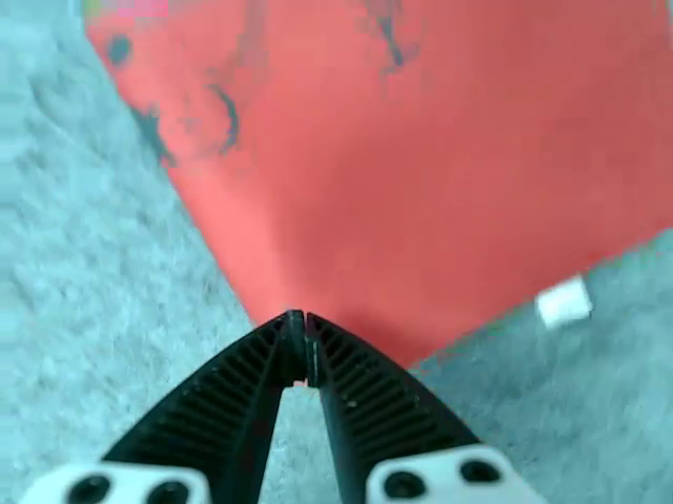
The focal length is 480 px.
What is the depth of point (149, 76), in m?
0.171
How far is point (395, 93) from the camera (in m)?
0.176
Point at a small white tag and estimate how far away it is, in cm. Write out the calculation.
Location: (564, 303)
Opposite edges: (539, 312), (587, 294)
Apparent size = √((587 − 539)² + (312 − 294)²) = 51 px
True size ≈ 2.0 cm
Depth = focal length × true size ÷ apparent size = 480 × 2.0 ÷ 51 = 18.8 cm
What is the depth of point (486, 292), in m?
0.184
